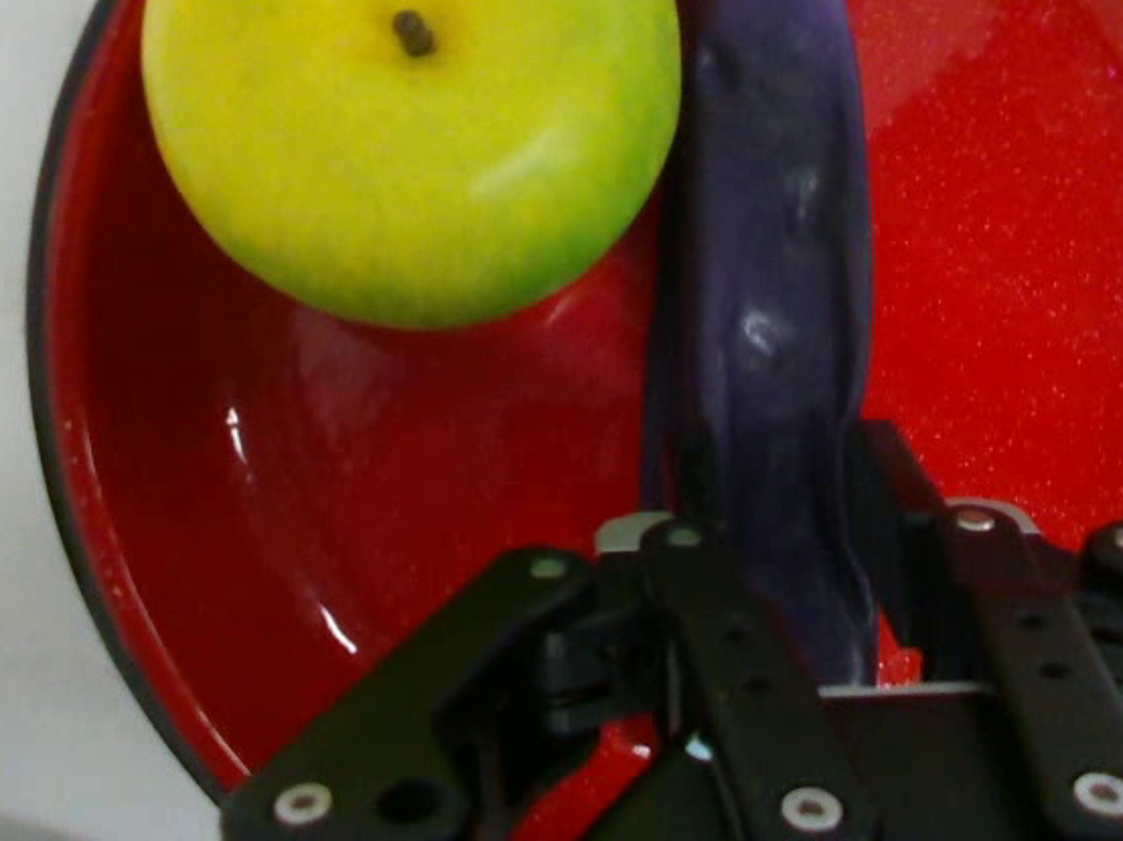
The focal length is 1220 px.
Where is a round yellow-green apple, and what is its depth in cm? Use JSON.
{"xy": [410, 71], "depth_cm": 17.1}
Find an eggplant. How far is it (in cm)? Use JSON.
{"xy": [757, 373], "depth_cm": 18.6}
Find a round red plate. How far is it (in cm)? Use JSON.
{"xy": [278, 477], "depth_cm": 22.8}
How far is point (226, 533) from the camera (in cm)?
21.8
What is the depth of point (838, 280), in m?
0.189
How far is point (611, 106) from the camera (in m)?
0.176
